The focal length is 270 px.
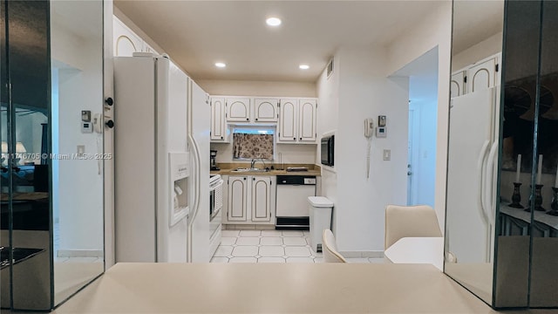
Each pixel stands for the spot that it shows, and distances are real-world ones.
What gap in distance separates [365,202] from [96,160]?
3.03 meters

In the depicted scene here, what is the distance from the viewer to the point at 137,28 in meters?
2.82

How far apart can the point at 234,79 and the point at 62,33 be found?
443 centimetres

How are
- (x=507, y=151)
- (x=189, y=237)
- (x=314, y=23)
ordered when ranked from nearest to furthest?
(x=507, y=151), (x=189, y=237), (x=314, y=23)

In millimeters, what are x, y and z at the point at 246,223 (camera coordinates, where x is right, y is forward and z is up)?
(-537, 4457, -1094)

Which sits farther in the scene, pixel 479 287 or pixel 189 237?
pixel 189 237

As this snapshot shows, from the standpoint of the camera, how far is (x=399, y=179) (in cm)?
336

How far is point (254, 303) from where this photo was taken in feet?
1.70

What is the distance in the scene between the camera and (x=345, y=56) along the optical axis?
130 inches

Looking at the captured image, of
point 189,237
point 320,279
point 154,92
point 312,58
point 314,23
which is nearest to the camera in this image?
point 320,279

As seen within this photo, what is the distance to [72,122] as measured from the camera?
2.77 feet

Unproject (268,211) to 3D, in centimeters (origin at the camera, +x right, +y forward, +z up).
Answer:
(-16, 443, -89)

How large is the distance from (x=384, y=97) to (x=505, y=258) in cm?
309

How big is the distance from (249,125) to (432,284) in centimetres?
446

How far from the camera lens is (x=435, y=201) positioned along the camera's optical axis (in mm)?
2365

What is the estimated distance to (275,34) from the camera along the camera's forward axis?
2967 millimetres

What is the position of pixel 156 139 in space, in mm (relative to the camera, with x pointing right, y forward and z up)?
(-761, 1688, 106)

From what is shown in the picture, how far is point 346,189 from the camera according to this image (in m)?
3.32

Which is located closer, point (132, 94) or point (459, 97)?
point (459, 97)

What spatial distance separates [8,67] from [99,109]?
0.40m

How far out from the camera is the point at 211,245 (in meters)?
3.08

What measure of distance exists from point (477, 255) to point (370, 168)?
283 centimetres

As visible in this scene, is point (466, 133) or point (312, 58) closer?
point (466, 133)
